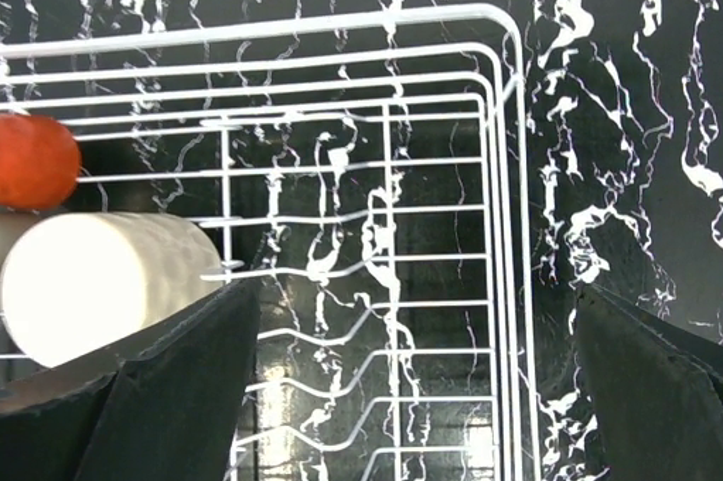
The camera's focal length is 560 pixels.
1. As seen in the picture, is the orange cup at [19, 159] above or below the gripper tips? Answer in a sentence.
In the picture, the orange cup at [19, 159] is above the gripper tips.
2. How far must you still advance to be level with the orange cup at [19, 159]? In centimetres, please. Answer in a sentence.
The fingertips would come level with the orange cup at [19, 159] after a forward move of 16.7 cm.
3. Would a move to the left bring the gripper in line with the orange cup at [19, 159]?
yes
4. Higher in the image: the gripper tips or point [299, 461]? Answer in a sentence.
The gripper tips are higher in the image.
